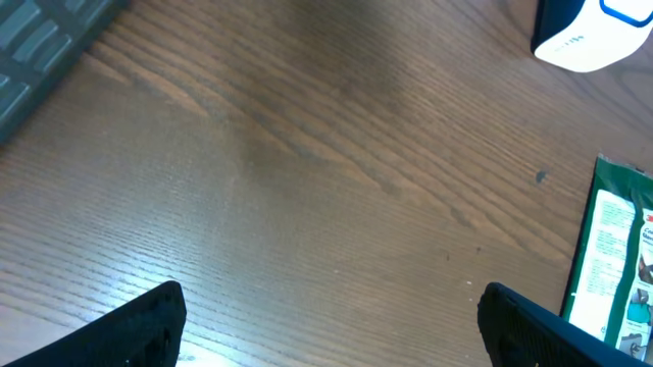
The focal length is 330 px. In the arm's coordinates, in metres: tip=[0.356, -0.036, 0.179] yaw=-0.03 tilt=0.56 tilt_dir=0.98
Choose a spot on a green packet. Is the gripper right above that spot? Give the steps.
Green packet: at (608, 295)
Spot straight below the gripper: (256, 227)
Offset right in the picture ≈ 0.401 m
Offset up in the picture ≈ -0.089 m
Picture right, in the arm's axes = (cos(yaw), sin(yaw)) = (cos(-0.03), sin(-0.03)) = (1.000, -0.030)
Picture up, in the arm's axes = (-sin(yaw), cos(yaw)) = (0.030, 1.000)
Move = offset right · picture right + offset up · picture up = 0.401 · (1.000, -0.030) + (-0.089) · (0.030, 1.000) = (0.398, -0.101) m
New position = tip + move = (0.356, -0.036) + (0.398, -0.101) = (0.754, -0.137) m
Length of the move = √(0.398² + (-0.101)²) = 0.411 m
Lined up (within 0.02 m)? 0.411 ≥ 0.02, so no
